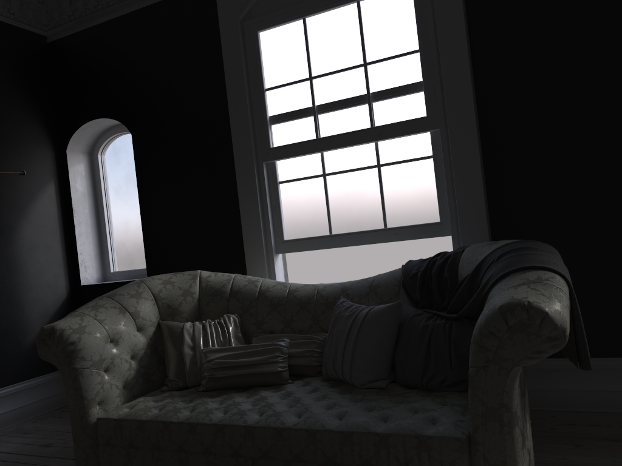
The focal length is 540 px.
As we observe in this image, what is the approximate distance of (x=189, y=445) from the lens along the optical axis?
2644mm

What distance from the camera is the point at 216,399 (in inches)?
114

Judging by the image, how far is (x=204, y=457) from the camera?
103 inches

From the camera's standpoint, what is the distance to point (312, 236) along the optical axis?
13.4 ft

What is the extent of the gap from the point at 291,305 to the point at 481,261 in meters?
1.31

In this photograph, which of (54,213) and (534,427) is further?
(54,213)

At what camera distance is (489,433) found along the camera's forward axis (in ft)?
6.63

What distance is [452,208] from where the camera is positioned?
3578mm

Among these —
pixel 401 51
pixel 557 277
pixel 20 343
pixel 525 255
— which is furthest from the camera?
pixel 20 343

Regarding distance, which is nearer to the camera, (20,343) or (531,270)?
(531,270)

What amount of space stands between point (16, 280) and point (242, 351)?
266 cm

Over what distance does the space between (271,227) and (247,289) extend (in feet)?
2.28

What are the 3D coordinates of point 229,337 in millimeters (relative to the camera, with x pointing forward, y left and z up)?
(3390, 514, -592)

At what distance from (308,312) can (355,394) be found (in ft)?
2.70

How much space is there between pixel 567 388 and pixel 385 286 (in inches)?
53.6

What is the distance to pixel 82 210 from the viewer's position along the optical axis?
5.30 m

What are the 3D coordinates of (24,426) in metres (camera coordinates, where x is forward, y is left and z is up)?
(4.42, 2.35, -1.51)

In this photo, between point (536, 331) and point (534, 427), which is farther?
point (534, 427)

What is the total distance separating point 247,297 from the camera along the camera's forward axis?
11.9 ft

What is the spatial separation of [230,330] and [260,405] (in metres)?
0.81

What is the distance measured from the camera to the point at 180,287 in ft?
11.9

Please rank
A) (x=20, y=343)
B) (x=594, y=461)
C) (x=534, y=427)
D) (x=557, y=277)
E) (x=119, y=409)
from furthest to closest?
(x=20, y=343), (x=534, y=427), (x=119, y=409), (x=594, y=461), (x=557, y=277)

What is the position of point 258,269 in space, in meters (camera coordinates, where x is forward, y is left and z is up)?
(4.19, 0.41, -0.20)
